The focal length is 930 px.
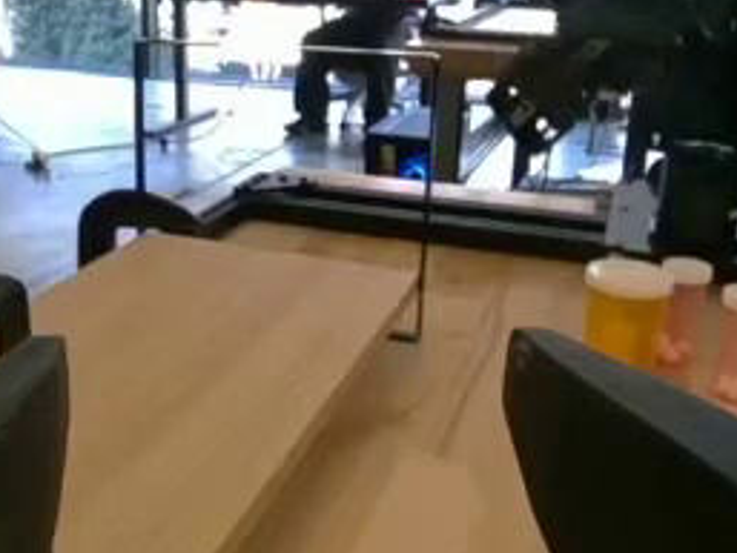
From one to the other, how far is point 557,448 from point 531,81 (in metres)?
0.513

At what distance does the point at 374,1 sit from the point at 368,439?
3180 millimetres

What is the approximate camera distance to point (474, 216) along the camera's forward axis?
0.822m

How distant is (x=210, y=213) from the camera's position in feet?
2.548

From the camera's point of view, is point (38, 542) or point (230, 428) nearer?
point (38, 542)

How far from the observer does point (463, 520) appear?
434 millimetres

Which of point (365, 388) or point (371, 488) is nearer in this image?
point (371, 488)

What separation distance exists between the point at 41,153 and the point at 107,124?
0.373 m

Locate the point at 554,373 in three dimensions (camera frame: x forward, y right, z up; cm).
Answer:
(9.9, 1.8, -1.0)

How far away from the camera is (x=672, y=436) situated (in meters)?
0.082

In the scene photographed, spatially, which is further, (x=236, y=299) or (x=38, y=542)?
(x=236, y=299)

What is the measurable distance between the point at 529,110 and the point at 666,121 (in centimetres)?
14.1

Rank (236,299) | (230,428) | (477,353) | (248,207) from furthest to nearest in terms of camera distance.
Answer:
(248,207) > (477,353) > (236,299) > (230,428)

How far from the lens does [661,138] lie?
2.350 ft

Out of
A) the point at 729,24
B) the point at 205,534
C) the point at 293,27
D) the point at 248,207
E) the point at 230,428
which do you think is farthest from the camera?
the point at 293,27

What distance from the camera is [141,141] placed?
3277 millimetres

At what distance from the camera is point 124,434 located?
39.0 centimetres

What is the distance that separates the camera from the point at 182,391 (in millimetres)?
429

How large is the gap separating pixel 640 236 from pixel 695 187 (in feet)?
0.180

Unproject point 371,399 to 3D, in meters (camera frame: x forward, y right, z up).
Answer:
(0.532, -0.001, -0.068)

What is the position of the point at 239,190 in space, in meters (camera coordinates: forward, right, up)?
(0.828, -0.118, 0.077)

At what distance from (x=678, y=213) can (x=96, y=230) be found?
43.2cm

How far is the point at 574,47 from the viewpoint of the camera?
58.4 cm
